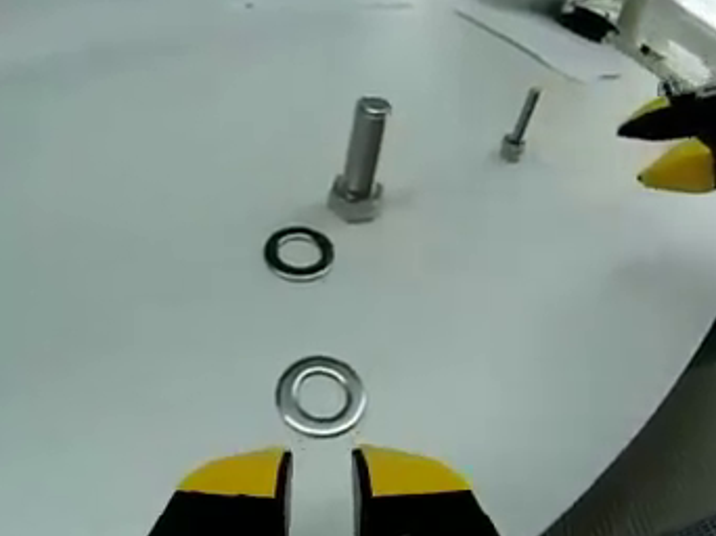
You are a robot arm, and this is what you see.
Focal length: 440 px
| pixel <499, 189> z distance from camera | 303 mm |
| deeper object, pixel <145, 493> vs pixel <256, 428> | pixel <256, 428> |
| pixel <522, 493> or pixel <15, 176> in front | pixel <522, 493> |
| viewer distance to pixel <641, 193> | 351 mm |
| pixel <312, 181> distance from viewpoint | 271 mm |
